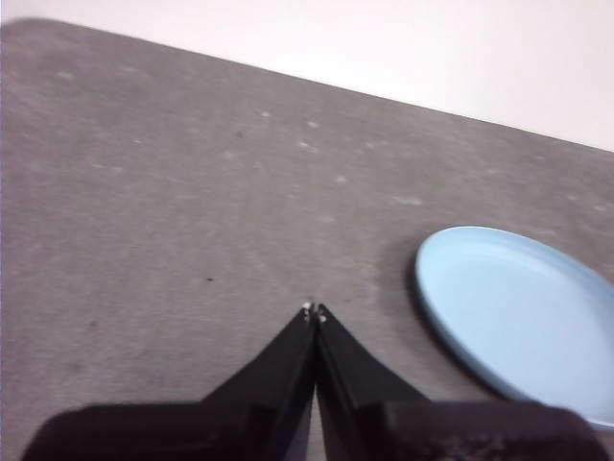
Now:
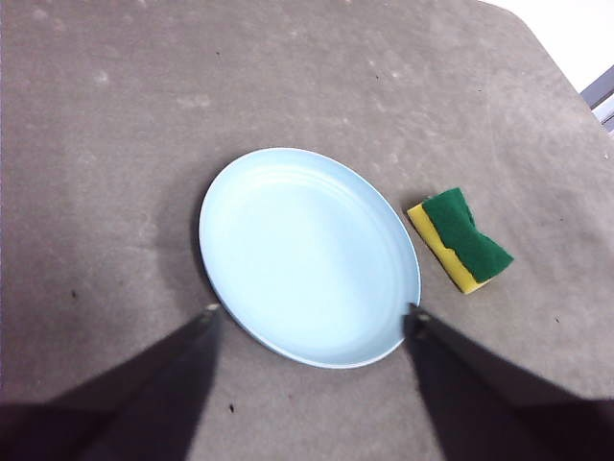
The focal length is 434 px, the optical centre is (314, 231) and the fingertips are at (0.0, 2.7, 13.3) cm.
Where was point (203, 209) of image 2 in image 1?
[418, 261]
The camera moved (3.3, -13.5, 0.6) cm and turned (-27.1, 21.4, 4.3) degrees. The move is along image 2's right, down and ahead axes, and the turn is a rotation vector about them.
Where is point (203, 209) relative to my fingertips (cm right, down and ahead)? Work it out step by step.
Same point in image 1: (418, 261)
Lens distortion: small
Without the rotation = (418, 261) rotated by (27.1, -21.4, -4.3) degrees = (246, 42)
Parallax in y = 42 - 209 = -167 px
Pixels from centre = 42 - 231 = -189 px
Depth = (focal length * move down - pixels from centre * move ahead) / parallax = (434 * (-13.5) - (-189) * 0.6) / (-167) = (-5859 - (-113.4)) / (-167) = -5745.6 / (-167) = 34.4 cm
Right of the camera = (x - centre x) * depth / focal length = (203 - 314) * 34.4 / 434 = -8.8 cm
Down from the camera = (y - centre y) * depth / focal length = (209 - 231) * 34.4 / 434 = -1.7 cm
From the fingertips = (right, down, depth) - fingertips = (-8.8, -1.7, 34.4) - (0.0, 2.7, 13.3) = (-8.8, -4.4, 21.1) cm
Is that point where the fingertips would close? no
